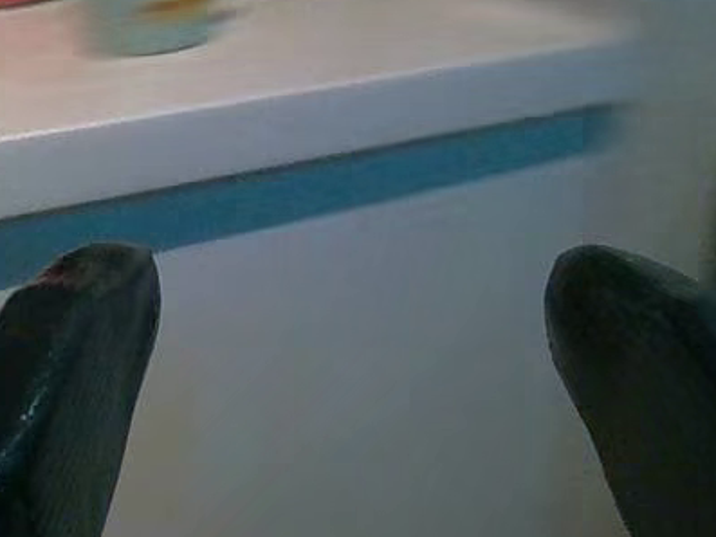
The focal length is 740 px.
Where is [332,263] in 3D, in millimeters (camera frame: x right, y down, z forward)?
(-14, -3, 403)

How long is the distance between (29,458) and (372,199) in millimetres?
339

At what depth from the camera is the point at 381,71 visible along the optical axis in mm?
361

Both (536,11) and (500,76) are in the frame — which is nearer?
(500,76)

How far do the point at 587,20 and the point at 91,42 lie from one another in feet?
0.95

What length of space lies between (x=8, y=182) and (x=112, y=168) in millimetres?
43

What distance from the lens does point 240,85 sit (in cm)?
34.9

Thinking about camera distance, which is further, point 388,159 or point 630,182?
point 630,182

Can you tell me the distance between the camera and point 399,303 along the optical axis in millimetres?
436

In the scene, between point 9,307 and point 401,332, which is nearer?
point 9,307

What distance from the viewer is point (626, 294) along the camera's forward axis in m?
0.09

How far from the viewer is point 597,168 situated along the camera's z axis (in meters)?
0.45

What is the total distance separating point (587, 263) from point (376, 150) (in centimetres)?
29.1

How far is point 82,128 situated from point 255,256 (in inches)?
4.50

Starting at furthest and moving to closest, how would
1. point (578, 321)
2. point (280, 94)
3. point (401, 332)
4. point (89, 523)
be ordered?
1. point (401, 332)
2. point (280, 94)
3. point (578, 321)
4. point (89, 523)

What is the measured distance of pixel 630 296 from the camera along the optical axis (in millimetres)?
85

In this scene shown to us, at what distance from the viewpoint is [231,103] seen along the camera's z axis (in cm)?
32.7

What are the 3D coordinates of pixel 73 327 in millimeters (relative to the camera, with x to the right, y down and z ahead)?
(-29, 6, 72)

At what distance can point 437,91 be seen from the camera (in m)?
0.36

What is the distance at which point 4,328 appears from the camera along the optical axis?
7.2 cm

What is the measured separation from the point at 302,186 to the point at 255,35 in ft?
0.42

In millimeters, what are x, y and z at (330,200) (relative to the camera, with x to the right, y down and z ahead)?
(-14, -36, 383)

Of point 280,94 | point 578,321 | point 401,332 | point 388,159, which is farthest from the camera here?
point 401,332
